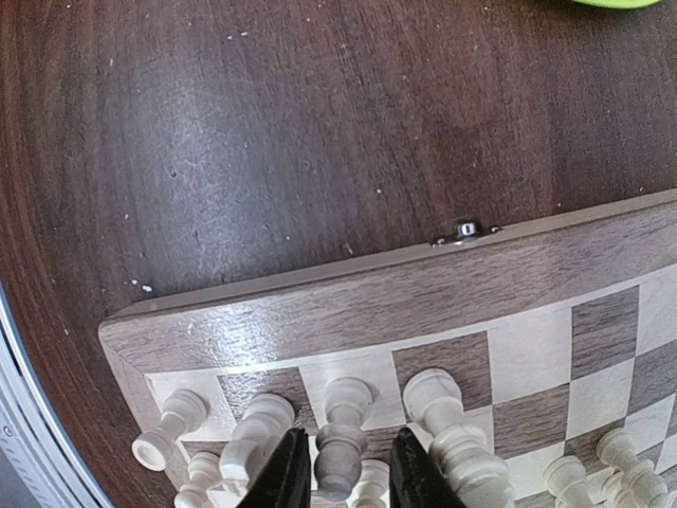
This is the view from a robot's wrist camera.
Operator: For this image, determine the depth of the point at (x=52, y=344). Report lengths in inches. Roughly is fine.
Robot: 6 in.
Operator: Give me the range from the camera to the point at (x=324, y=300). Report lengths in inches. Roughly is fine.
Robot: 4 in.
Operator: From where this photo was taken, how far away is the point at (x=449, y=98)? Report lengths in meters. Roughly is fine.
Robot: 0.11 m.
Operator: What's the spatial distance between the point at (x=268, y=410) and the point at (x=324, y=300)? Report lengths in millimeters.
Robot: 41 mm.
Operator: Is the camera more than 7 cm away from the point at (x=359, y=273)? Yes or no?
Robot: Yes.
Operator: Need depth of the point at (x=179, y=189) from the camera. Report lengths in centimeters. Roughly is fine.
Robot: 13 cm.
